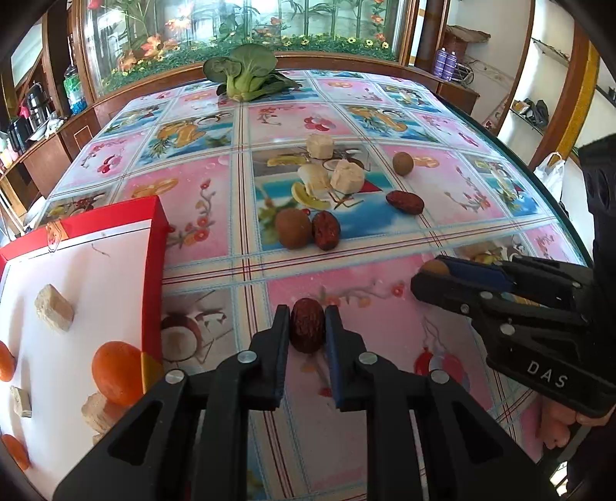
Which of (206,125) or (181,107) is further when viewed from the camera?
(181,107)

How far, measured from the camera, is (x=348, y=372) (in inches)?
2.85

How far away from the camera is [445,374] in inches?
2.42

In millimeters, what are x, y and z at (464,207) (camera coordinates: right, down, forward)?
(157, -46, 194)

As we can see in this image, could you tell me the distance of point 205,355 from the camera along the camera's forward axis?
11.0cm

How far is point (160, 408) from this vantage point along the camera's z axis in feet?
0.168

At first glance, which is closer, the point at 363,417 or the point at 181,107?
the point at 363,417

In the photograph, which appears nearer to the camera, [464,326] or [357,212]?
[464,326]

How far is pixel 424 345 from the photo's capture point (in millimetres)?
118

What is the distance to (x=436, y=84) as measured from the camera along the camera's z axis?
966 mm

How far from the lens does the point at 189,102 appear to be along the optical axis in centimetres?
32.8

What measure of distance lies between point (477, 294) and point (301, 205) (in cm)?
13.4

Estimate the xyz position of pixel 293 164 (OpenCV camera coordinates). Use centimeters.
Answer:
(-1.1, -8.3, 20.8)

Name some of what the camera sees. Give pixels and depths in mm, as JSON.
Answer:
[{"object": "green bok choy", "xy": [246, 77], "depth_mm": 282}, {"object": "dark red date", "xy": [307, 325], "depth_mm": 108}, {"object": "red-rimmed white tray", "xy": [153, 246], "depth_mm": 122}]

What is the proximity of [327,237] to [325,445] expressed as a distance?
4.63 inches

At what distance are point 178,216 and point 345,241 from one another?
129 mm

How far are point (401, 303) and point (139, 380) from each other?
0.147 metres

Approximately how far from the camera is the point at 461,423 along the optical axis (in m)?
0.046
